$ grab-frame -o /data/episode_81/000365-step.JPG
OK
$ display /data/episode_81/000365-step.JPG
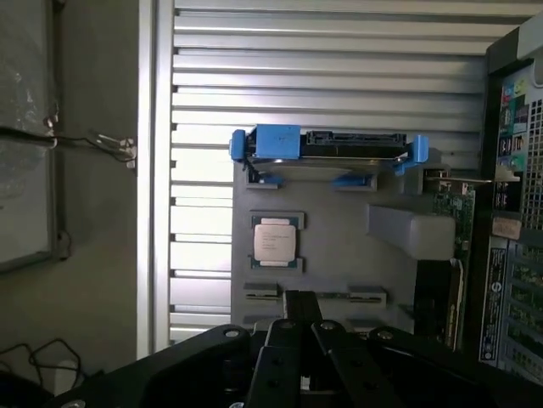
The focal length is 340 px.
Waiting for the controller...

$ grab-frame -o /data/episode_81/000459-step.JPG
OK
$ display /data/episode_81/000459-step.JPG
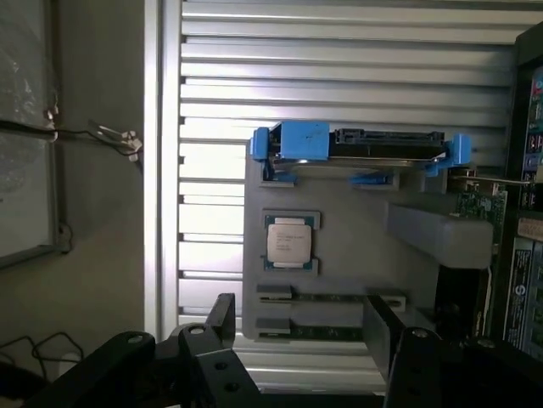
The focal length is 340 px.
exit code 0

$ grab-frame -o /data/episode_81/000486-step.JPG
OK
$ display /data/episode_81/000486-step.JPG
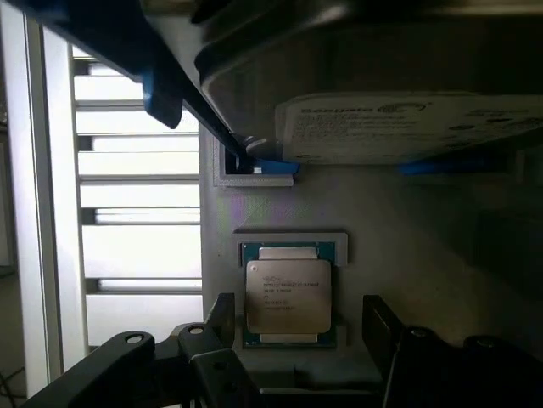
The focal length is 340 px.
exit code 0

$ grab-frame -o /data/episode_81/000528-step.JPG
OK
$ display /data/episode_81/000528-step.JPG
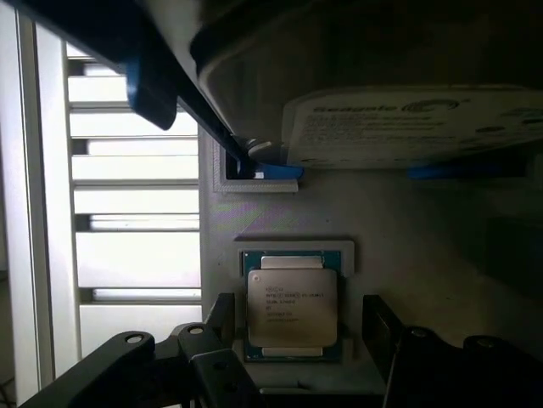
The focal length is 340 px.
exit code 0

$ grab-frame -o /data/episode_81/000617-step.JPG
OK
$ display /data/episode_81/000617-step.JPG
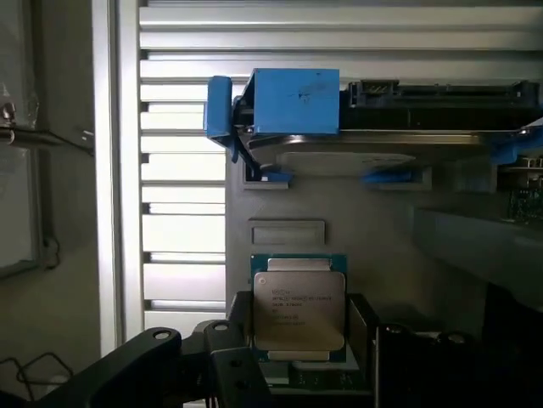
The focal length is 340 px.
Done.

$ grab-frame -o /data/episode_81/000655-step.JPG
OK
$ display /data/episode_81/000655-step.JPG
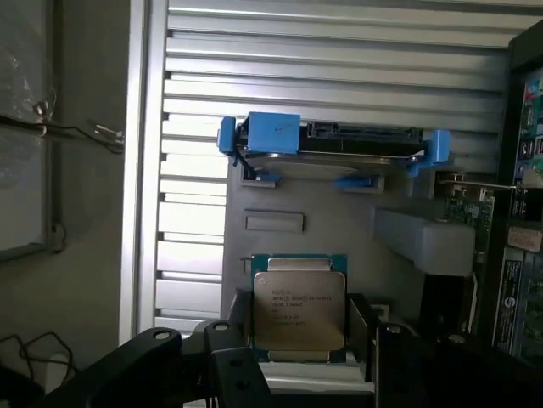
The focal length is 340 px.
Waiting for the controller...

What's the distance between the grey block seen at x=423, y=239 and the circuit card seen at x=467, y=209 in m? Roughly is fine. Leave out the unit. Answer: 0.10
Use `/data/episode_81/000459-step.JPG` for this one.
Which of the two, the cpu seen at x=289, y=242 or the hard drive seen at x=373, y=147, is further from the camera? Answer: cpu
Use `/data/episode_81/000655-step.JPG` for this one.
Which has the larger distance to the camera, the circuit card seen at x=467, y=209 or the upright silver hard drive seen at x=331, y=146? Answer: circuit card
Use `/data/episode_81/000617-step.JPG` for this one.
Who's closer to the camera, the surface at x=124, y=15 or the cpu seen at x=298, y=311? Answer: cpu seen at x=298, y=311
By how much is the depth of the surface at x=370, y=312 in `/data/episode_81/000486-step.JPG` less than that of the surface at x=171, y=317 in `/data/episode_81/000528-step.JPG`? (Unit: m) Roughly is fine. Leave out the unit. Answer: 0.05
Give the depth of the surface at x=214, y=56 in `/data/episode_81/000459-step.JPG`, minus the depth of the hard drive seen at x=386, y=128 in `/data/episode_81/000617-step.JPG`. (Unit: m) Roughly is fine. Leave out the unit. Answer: 0.23
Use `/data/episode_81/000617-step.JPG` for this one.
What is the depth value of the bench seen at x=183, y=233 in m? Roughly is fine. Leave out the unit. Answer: 0.27
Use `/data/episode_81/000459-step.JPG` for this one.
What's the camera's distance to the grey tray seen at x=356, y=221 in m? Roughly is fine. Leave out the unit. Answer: 0.34
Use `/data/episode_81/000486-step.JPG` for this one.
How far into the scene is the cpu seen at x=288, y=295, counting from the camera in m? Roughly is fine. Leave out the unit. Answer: 0.17
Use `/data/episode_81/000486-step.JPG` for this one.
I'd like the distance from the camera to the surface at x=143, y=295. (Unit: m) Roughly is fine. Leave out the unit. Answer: 0.19
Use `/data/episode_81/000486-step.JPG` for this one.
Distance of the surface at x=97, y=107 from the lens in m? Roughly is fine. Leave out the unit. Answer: 0.18
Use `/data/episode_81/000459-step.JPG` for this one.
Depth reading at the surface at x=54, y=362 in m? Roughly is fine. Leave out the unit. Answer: 1.24
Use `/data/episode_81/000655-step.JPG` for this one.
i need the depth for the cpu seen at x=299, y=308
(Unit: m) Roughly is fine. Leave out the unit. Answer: 0.14
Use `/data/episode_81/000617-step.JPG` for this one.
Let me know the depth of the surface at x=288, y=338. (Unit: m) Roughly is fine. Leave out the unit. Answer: 0.14
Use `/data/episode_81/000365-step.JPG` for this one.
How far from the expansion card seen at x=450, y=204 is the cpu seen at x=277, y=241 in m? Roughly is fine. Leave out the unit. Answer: 0.17
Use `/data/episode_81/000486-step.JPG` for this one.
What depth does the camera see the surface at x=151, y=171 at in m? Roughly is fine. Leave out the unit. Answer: 0.18
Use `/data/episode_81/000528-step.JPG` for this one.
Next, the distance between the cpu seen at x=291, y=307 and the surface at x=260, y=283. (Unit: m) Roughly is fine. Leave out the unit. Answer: 0.02
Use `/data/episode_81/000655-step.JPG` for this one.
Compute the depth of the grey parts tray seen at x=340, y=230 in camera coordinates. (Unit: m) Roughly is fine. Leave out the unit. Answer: 0.33
